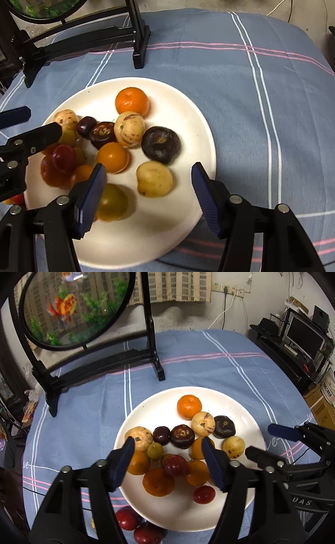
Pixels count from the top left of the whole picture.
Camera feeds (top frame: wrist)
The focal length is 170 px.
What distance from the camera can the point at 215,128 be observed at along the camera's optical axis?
214mm

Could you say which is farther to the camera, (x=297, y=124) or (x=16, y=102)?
(x=16, y=102)

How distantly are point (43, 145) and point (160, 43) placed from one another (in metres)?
0.32

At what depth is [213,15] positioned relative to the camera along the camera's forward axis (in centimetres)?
35.5

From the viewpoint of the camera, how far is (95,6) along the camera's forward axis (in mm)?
764

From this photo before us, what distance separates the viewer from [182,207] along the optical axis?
16.5 centimetres

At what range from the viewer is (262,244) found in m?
0.14

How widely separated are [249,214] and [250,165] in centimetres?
12.9

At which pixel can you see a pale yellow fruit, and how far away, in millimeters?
(154, 179), 160 millimeters

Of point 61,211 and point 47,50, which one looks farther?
point 47,50

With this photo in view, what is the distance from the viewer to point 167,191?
6.54 inches

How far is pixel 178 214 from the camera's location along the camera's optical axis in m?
0.16

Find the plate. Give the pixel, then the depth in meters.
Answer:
[180,107], 0.216 meters

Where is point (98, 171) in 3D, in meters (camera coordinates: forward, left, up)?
(0.097, 0.041, -0.022)

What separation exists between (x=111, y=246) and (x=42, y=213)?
12.6 centimetres

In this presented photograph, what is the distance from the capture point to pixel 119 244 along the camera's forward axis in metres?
0.15

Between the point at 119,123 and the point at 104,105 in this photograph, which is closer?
the point at 119,123

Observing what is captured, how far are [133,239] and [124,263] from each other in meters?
0.03

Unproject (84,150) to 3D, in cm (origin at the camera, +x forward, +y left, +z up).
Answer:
(22.1, 11.4, -2.2)
